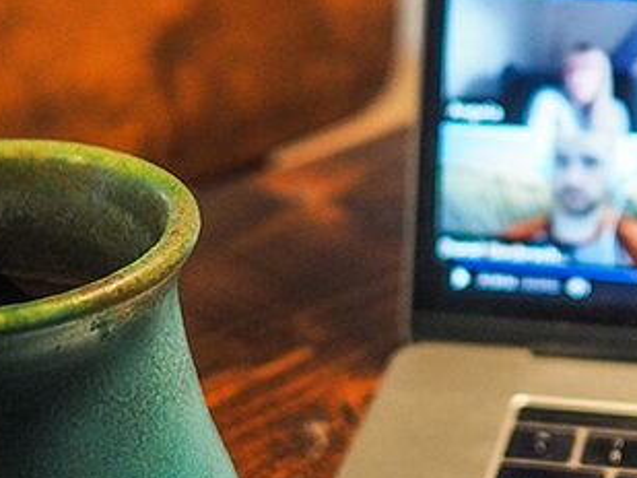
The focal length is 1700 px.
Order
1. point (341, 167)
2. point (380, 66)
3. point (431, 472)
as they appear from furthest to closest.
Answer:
point (380, 66) > point (341, 167) > point (431, 472)

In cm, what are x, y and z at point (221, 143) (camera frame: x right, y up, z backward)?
(-6, 6, -112)

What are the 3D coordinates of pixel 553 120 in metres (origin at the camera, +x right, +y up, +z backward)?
(0.08, 0.04, -0.59)

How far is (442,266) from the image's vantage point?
61cm

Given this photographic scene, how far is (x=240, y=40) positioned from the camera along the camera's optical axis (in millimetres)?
1117

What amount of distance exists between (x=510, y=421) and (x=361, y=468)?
0.18ft

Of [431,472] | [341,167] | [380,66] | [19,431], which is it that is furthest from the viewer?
[380,66]

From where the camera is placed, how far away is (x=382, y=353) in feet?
2.17

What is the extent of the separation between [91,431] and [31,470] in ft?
0.05

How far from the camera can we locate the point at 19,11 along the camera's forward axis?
1.03 metres

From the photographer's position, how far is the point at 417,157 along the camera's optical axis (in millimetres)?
601

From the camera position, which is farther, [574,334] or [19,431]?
[574,334]

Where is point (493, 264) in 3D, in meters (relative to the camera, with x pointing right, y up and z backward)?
(0.06, -0.01, -0.60)

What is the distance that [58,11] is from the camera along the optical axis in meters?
1.04

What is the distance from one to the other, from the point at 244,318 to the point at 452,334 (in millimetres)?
117

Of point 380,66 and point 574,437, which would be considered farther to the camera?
point 380,66

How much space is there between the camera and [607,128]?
587 millimetres

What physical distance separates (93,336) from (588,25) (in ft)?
0.89

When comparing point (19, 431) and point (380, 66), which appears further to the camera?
point (380, 66)

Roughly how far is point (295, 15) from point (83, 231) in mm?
725

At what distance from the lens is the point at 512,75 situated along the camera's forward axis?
0.59 meters

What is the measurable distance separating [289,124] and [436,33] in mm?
575

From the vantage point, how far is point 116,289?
0.37 metres
